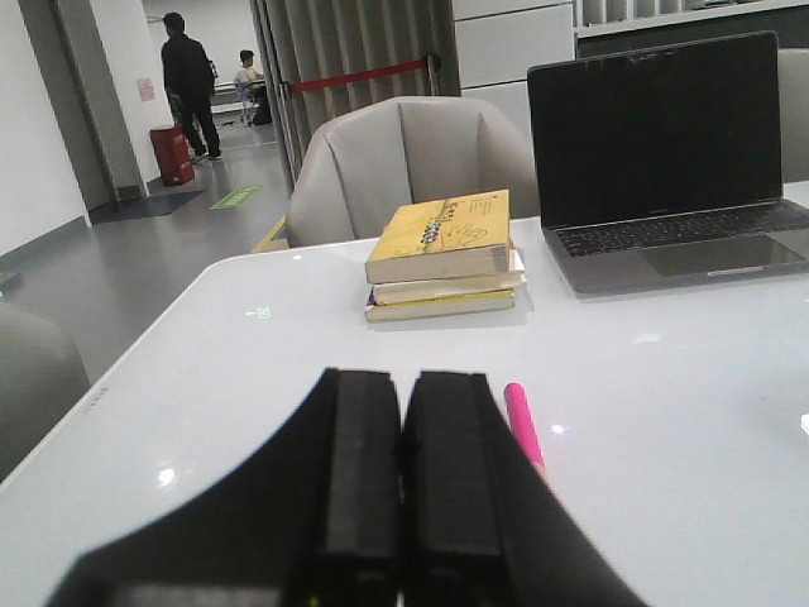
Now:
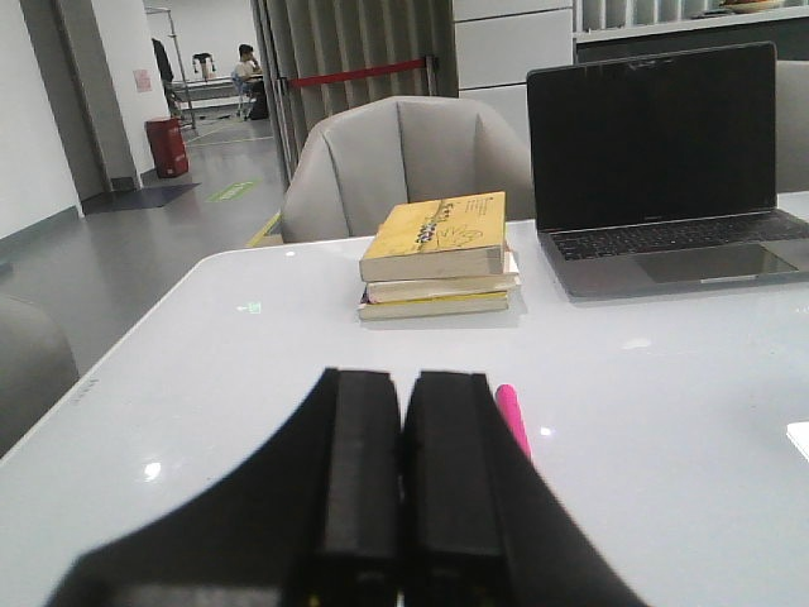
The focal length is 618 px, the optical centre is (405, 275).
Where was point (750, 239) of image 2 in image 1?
[757, 230]
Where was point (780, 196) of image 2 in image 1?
[786, 186]
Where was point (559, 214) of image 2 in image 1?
[563, 210]
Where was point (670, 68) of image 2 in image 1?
[671, 61]
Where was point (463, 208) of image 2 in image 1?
[467, 207]
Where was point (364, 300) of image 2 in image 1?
[371, 302]
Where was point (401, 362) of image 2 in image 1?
[404, 362]
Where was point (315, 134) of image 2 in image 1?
[318, 137]
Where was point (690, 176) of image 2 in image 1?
[695, 168]
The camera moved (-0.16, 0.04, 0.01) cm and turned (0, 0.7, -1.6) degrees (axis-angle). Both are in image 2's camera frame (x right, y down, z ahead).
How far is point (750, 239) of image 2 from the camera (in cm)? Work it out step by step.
Same point in image 1: (757, 230)
Lens distortion: small
Corrected for the turn = (757, 230) rotated by (0, -0.7, 1.6) degrees = (748, 240)
Parallax in x = 748 - 750 = -2 px, too small to triangulate
Depth ≈ 69.5 cm
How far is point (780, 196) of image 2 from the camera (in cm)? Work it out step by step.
Same point in image 1: (786, 186)
Lens distortion: small
Corrected for the turn = (786, 186) rotated by (0, -0.7, 1.6) degrees = (778, 197)
Parallax in x = 778 - 780 = -2 px, too small to triangulate
Depth ≈ 86.4 cm
